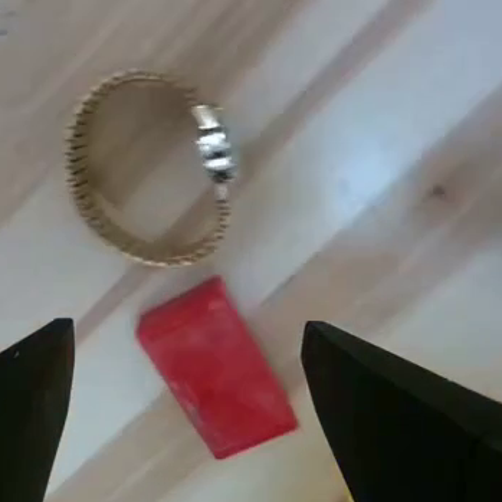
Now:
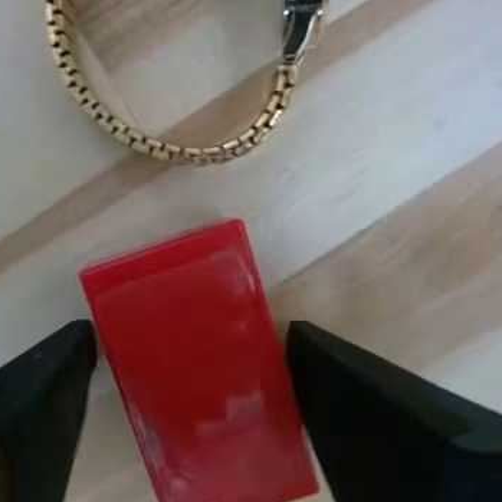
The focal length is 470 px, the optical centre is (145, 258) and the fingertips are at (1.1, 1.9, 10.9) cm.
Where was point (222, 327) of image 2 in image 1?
[223, 346]
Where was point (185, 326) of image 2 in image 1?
[198, 352]
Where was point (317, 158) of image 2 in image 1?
[263, 229]
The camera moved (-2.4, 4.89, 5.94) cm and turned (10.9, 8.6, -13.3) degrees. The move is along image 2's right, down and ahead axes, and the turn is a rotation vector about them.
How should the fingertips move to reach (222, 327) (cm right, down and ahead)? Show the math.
Match in image 1: (223, 346)
Lens distortion: small
Corrected for the turn = (223, 346) rotated by (-10.9, -8.6, 13.3) degrees = (121, 449)
Parallax in y = 449 - 327 = 122 px
Pixels from centre = 449 - 258 = 191 px
Depth = (focal length * move down - pixels from centre * move ahead) / parallax = (470 * 4.89 - 191 * 5.94) / 122 = (2298.3 - 1134.54) / 122 = 1163.76 / 122 = 9.5 cm
Right of the camera = (x - centre x) * depth / focal length = (222 - 145) * 9.5 / 470 = 1.6 cm
Down from the camera = (y - centre y) * depth / focal length = (327 - 258) * 9.5 / 470 = 1.4 cm
From the fingertips = (right, down, depth) - fingertips = (1.6, 1.4, 9.5) - (1.1, 1.9, 10.9) = (0.5, -0.5, -1.4) cm
Between the fingers? yes
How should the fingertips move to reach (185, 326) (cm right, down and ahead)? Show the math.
Match in image 1: (198, 352)
Lens distortion: small
Corrected for the turn = (198, 352) rotated by (-10.9, -8.6, 13.3) degrees = (94, 451)
Parallax in y = 451 - 326 = 125 px
Pixels from centre = 451 - 258 = 193 px
Depth = (focal length * move down - pixels from centre * move ahead) / parallax = (470 * 4.89 - 193 * 5.94) / 125 = (2298.3 - 1146.42) / 125 = 1151.88 / 125 = 9.2 cm
Right of the camera = (x - centre x) * depth / focal length = (185 - 145) * 9.2 / 470 = 0.8 cm
Down from the camera = (y - centre y) * depth / focal length = (326 - 258) * 9.2 / 470 = 1.3 cm
From the fingertips = (right, down, depth) - fingertips = (0.8, 1.3, 9.2) - (1.1, 1.9, 10.9) = (-0.3, -0.6, -1.7) cm
Between the fingers? maybe
